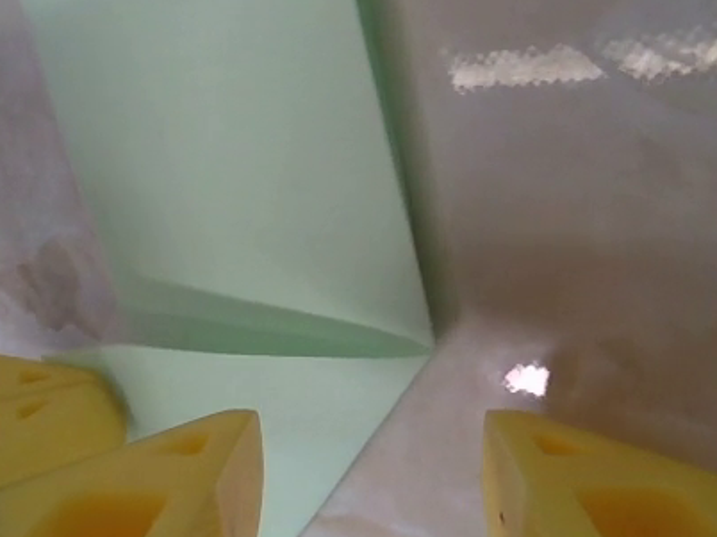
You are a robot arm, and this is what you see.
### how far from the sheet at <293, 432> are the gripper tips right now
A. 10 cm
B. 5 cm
B

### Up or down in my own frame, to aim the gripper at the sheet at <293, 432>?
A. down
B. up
A

